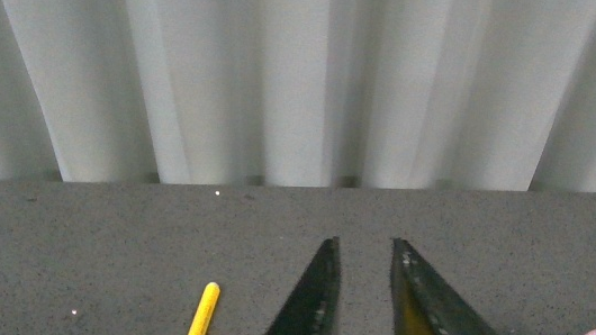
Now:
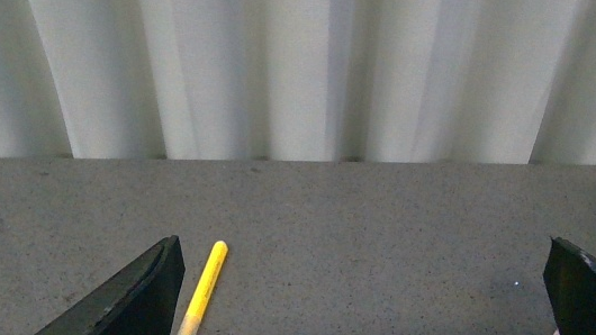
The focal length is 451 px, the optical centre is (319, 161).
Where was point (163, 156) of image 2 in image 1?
[155, 180]
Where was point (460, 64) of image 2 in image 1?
[462, 92]
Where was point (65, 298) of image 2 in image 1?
out of view
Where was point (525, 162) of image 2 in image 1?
[525, 189]
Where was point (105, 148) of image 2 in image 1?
[94, 171]
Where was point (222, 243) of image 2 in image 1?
[214, 284]
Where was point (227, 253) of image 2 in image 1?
[219, 295]
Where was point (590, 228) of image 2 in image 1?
[589, 267]
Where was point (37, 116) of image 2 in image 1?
[24, 137]
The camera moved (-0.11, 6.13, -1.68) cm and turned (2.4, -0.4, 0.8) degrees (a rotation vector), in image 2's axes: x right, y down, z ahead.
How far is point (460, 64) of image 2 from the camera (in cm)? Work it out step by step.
Same point in image 1: (462, 92)
Lens distortion: small
Corrected for the turn = (462, 92) rotated by (-2.4, 0.4, -0.8) degrees = (464, 109)
Shift in y = 109 - 64 = 45 px
Pixels from centre = 109 - 161 = -52 px
Depth = (focal length * move down - pixels from centre * move ahead) / shift = (451 * 6.13 - (-52) * (-1.68)) / 45 = (2764.63 - 87.36) / 45 = 2677.27 / 45 = 59.5 cm
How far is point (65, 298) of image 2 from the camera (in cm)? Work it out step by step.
Same point in image 1: out of view, so can't triangulate
Estimated depth ≈ 41.8 cm
